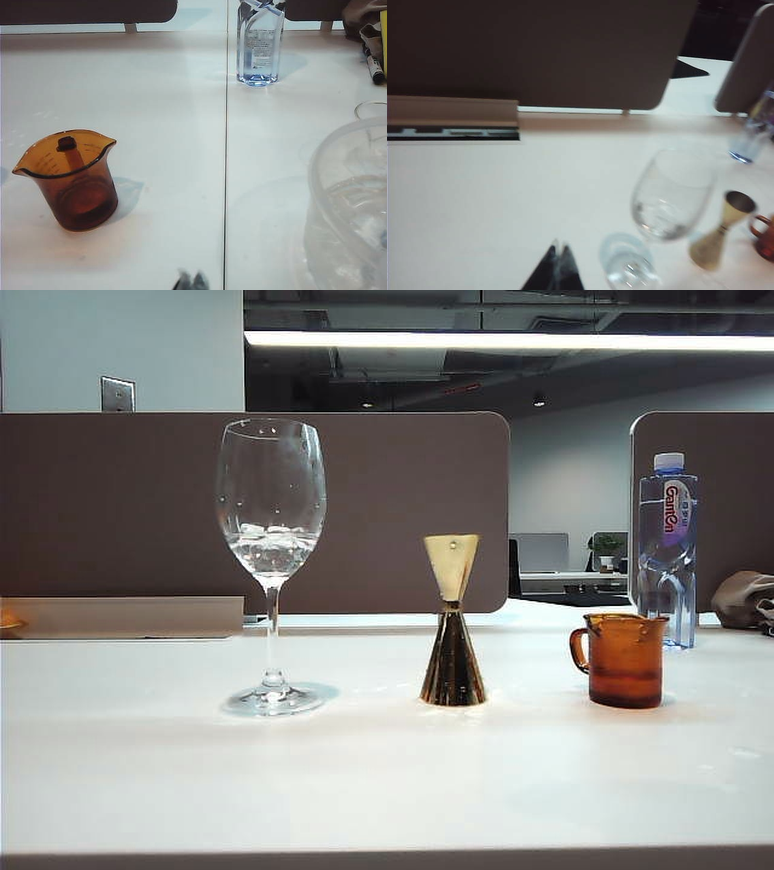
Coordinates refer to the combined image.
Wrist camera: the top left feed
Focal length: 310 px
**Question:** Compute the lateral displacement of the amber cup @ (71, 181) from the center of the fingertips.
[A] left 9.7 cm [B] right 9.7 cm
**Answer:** A

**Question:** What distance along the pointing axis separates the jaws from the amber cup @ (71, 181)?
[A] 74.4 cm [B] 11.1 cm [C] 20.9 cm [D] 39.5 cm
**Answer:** B

